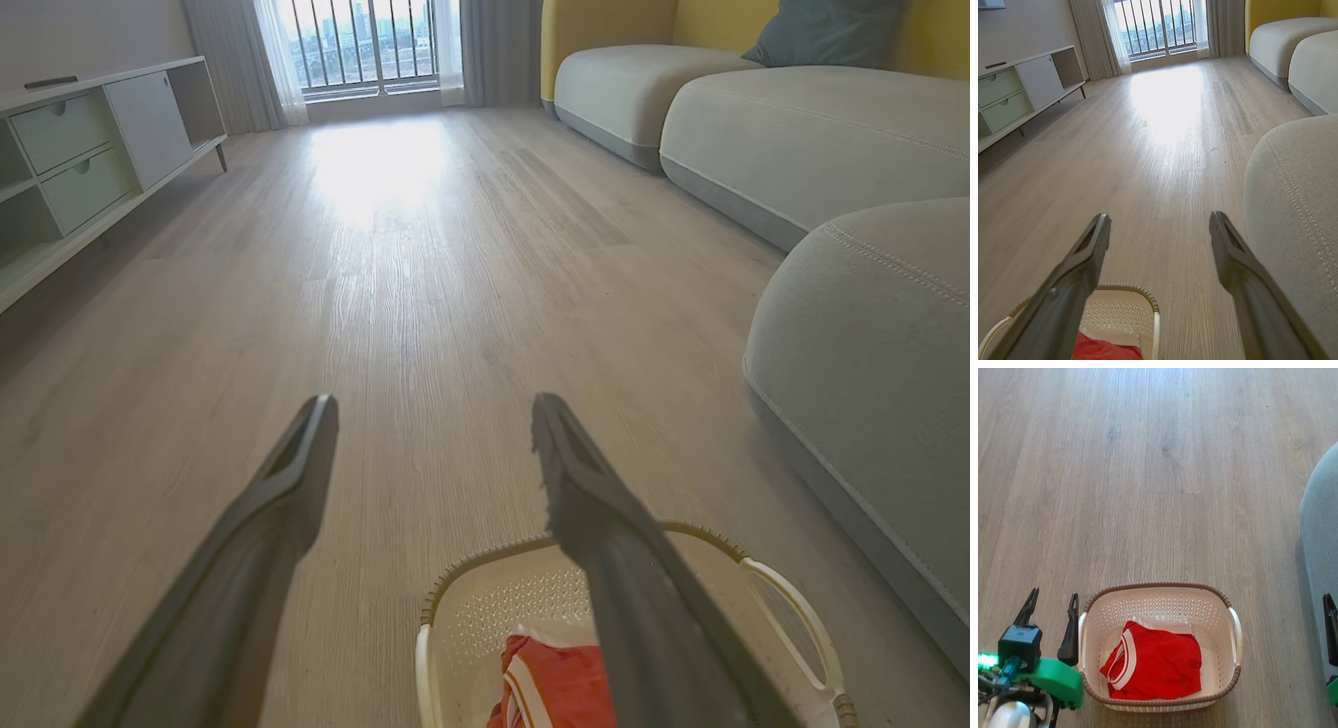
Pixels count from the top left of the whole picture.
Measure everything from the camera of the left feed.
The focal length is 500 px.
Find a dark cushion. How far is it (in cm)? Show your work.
Location: (825, 30)
Edge pixels: (760, 33), (897, 33)
Size in the image = 897 − 760 = 137 px
Physical size ≈ 38.1 cm
Distance = focal length × physical size ÷ size in the image = 500 × 38.1 ÷ 137 = 139.1 cm
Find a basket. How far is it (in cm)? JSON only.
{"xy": [473, 626], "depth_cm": 47.0}
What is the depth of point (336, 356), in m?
1.012
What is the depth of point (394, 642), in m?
0.541
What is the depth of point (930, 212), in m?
0.505
